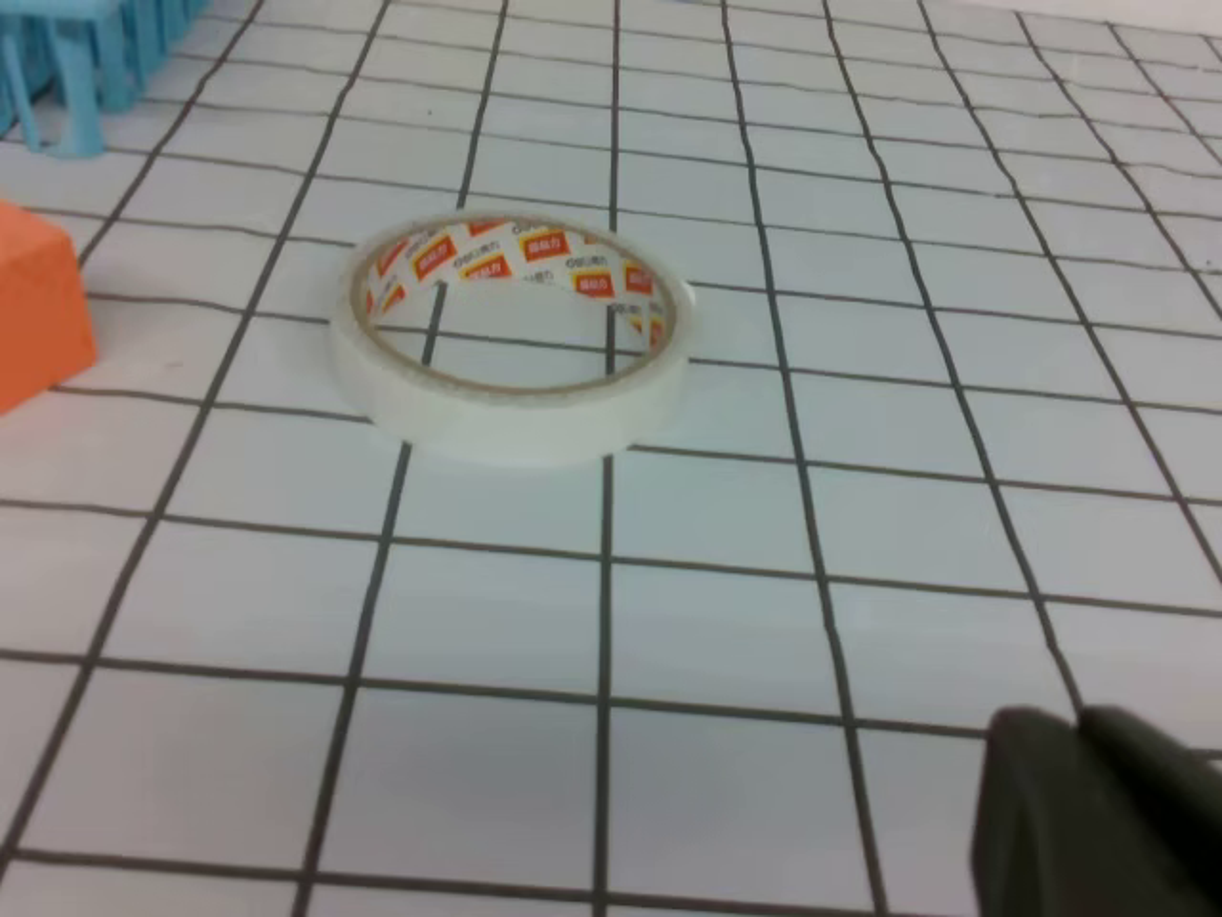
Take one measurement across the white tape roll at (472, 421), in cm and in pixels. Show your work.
Physical size: about 8.3 cm
Opposite edges: (340, 299), (681, 378)
Size in pixels = sqrt((681 - 340)^2 + (378 - 299)^2) = 350 px
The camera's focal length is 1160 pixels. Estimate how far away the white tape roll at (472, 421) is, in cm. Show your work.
Distance = focal length * physical size / size in pixels = 1160 * 8.3 / 350 = 27.5 cm
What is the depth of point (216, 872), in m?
0.18
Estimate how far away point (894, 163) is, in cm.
41.6
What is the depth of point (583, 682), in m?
0.22
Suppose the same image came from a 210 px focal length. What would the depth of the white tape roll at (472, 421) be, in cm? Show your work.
Distance = focal length * physical size / size in pixels = 210 * 8.3 / 350 = 5.0 cm
